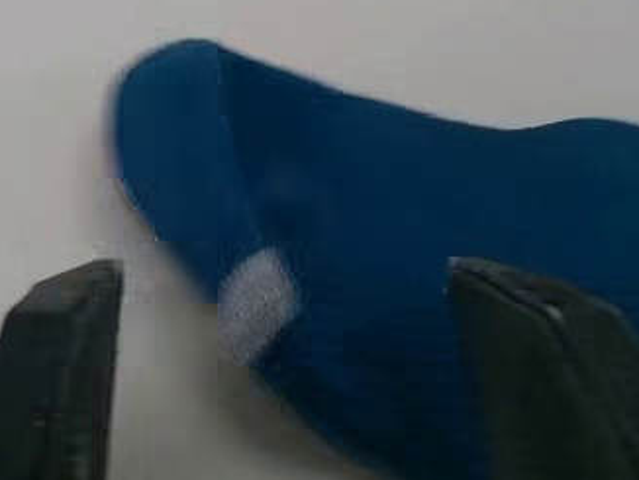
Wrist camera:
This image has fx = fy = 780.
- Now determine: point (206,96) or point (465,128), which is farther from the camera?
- That's point (465,128).
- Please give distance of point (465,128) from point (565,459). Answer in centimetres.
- I'd say 9 cm.
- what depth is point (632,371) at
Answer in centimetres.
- Approximately 7 cm.
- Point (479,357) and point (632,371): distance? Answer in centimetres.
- Somewhere around 2 cm.
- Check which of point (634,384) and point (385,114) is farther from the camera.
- Point (385,114) is further away.
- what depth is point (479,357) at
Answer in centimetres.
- The depth is 9 cm.
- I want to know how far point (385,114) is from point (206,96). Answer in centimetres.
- Just about 4 cm.
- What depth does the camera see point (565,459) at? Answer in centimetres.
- 7 cm.
